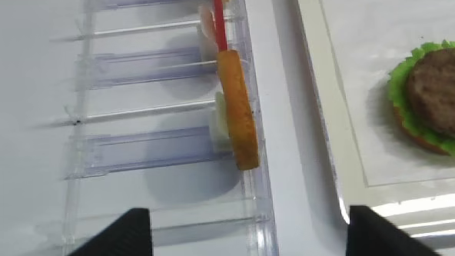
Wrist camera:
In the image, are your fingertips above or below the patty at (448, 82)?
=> Below
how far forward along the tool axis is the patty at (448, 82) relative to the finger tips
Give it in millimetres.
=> Approximately 219 millimetres
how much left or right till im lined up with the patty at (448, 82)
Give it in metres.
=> 0.174 metres right
